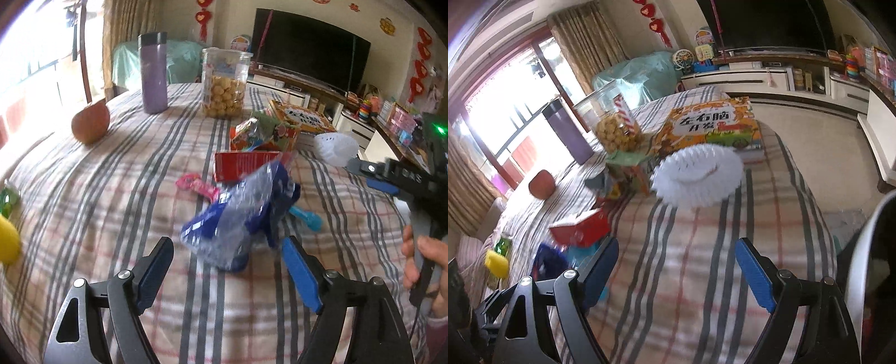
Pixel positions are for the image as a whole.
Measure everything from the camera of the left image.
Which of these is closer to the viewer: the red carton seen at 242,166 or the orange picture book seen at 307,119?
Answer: The red carton.
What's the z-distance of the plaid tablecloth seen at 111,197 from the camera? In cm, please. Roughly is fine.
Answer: 21 cm.
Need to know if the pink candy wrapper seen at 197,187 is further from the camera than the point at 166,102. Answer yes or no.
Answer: No.
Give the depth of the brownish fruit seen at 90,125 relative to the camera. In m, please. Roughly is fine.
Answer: 0.27 m.
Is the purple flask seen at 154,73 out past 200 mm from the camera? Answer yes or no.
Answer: Yes.
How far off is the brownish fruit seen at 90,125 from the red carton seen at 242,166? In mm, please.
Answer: 321 mm.
